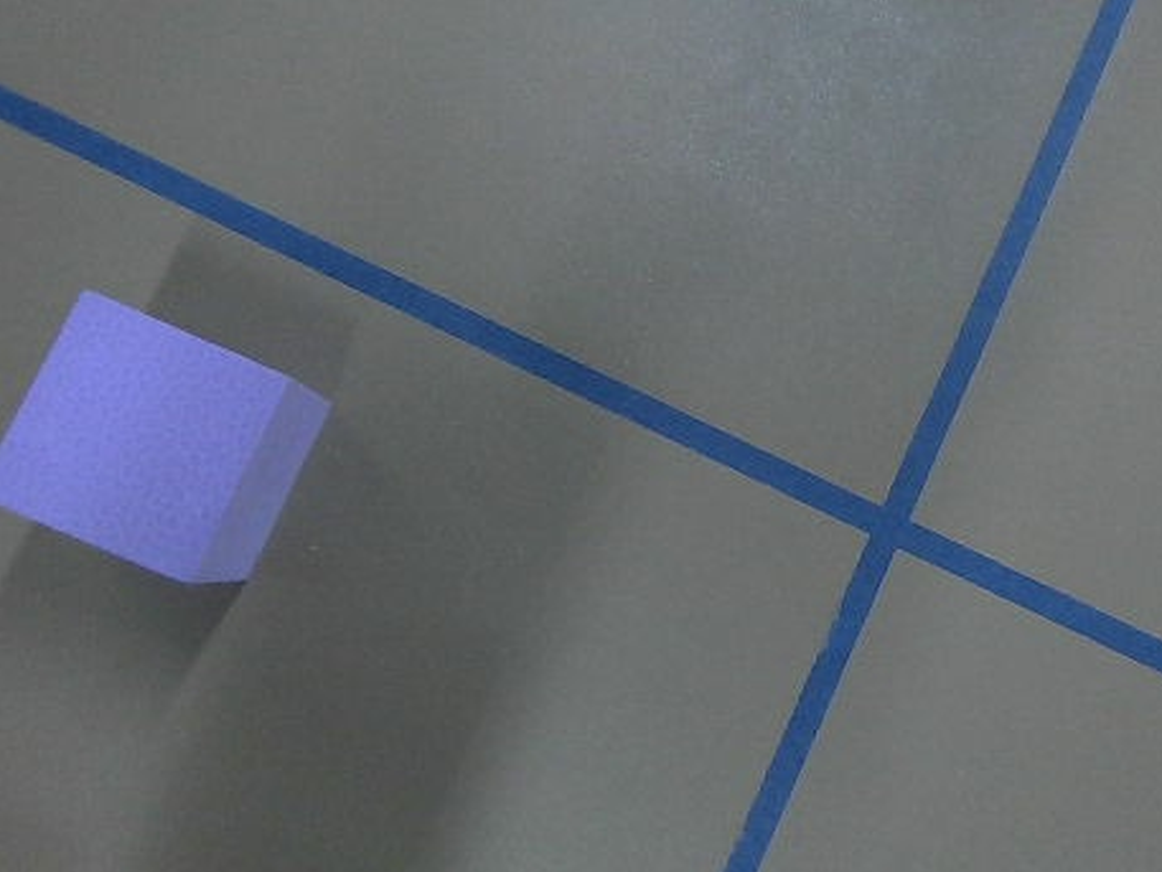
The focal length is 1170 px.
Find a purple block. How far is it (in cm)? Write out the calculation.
Location: (156, 446)
Endpoints: (108, 550), (201, 341)
Apparent size = sqrt((201 - 108)^2 + (550 - 341)^2) = 229 px
True size ≈ 5.9 cm
Depth = focal length * true size / apparent size = 1170 * 5.9 / 229 = 30.1 cm
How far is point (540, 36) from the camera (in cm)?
40.3
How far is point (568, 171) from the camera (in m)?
0.397
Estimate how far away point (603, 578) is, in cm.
37.9
